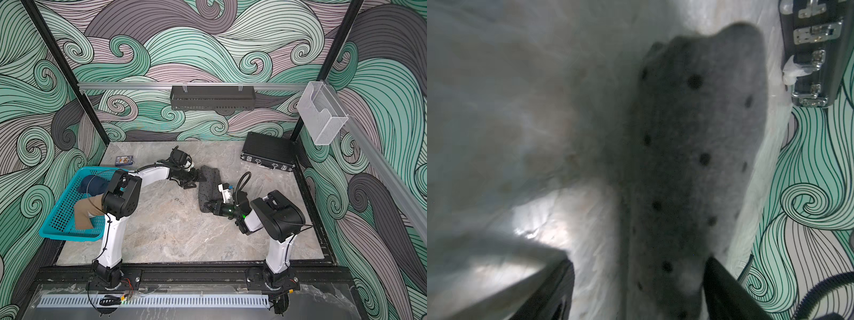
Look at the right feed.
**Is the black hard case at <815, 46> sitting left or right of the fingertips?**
I'd say right.

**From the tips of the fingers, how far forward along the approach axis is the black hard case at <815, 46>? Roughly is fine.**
The black hard case at <815, 46> is 21 centimetres ahead.

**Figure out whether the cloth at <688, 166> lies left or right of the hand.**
Easy: right.

